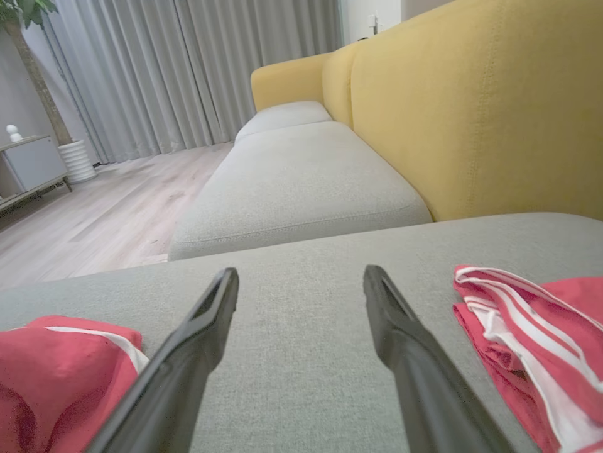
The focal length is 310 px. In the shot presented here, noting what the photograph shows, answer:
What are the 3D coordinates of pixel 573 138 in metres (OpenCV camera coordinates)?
(0.424, -0.138, 0.489)

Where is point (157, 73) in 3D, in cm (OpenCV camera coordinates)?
(-151.6, -160.6, 334.7)

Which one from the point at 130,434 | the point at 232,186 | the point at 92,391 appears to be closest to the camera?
the point at 130,434

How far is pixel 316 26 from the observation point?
10.718 feet

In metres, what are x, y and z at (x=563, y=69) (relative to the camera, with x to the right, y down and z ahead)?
(0.376, -0.226, 0.453)

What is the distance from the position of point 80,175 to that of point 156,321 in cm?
333.1

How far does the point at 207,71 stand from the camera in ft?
11.054

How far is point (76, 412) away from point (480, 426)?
0.253 metres

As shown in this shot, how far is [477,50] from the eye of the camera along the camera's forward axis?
0.489 m

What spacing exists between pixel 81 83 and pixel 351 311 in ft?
13.769

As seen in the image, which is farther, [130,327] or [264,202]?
[264,202]

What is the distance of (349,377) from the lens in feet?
0.756

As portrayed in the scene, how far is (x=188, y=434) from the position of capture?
0.200 feet

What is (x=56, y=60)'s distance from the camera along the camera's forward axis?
3227 millimetres

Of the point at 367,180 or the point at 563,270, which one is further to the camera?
the point at 367,180

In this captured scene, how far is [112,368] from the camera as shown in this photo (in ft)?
0.733

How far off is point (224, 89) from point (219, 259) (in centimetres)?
343.5

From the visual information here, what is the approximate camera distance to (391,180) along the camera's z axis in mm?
697

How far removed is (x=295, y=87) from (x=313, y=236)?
7.984 feet

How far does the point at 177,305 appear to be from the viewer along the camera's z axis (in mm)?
346

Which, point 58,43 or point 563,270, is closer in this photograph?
point 563,270

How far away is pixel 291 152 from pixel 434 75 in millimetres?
501

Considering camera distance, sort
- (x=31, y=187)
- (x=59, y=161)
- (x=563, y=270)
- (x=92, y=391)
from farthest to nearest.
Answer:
(x=59, y=161), (x=31, y=187), (x=563, y=270), (x=92, y=391)
